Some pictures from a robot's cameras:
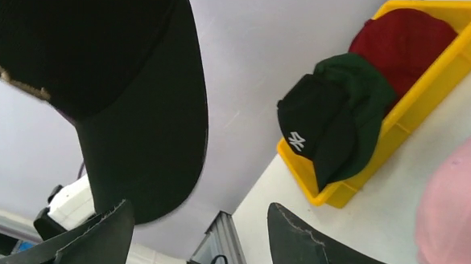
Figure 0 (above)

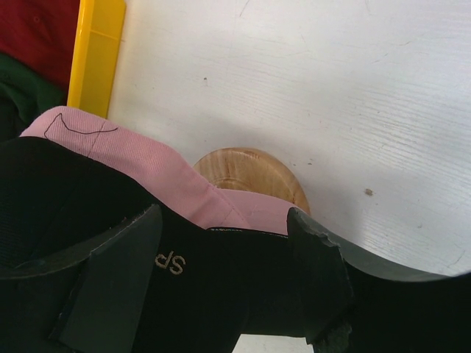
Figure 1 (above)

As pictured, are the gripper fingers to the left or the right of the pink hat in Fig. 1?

Right.

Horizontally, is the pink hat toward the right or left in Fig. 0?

Right.

